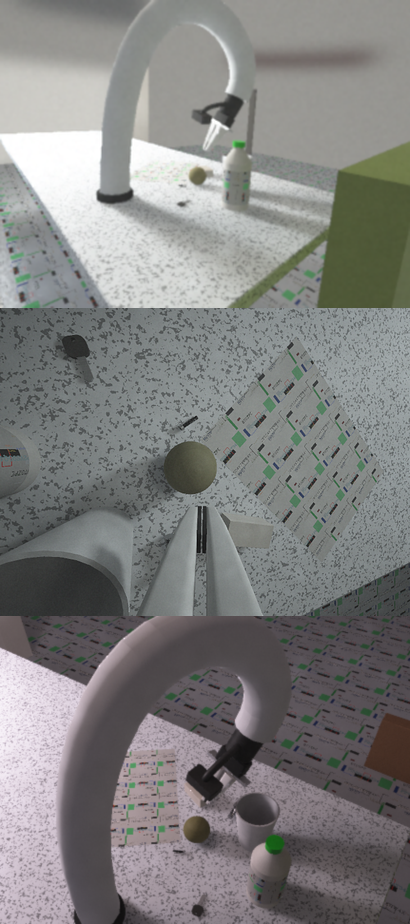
Q1. What is the Euclidean distance between the key at 79,352 and the bolt at 187,422?
1. 6 centimetres
2. 13 centimetres
3. 2 centimetres
4. 3 centimetres
A1. 2.

Q2. How much distance separates the camera from the bolt at 187,422?
1. 76 centimetres
2. 19 centimetres
3. 10 centimetres
4. 38 centimetres
A2. 2.

Q3. Depth check: is the point at 364,334 in front of the key at 79,352 from the camera's point of view?
1. No
2. Yes
A3. 1.

Q4. How far is the cup at 71,577 located from the ball at 190,468?
1. 10 centimetres
2. 5 centimetres
3. 15 centimetres
4. 7 centimetres
A4. 3.

Q5. How far would I have to move to get from the block at 249,530 to the point at 364,334 in a straight line?
1. 37 centimetres
2. 23 centimetres
3. 14 centimetres
A5. 1.

Q6. From the point at 233,440, how far is the point at 179,348?
1. 13 centimetres
2. 7 centimetres
A6. 1.

Q7. Which is more close to camera, the cup at 71,577 or the block at 249,530?
1. the cup
2. the block
A7. 1.

